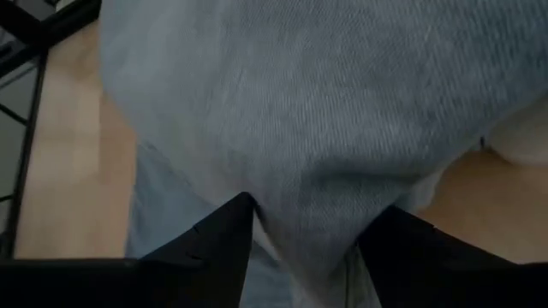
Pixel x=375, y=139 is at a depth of 0.08 m.
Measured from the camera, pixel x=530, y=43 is 0.06 m away.
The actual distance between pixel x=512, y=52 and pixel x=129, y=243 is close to 0.28 m.
